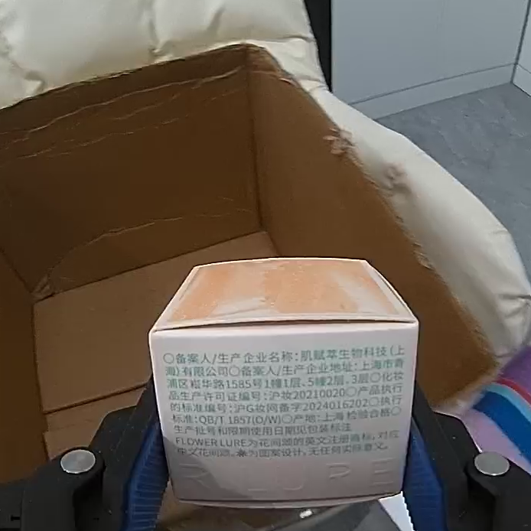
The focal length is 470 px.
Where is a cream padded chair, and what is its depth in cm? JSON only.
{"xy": [92, 21], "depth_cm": 44.3}
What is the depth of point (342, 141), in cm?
25.7
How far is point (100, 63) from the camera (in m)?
0.47
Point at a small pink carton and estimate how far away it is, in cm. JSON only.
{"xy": [285, 381], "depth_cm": 8.4}
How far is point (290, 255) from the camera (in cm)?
42.9
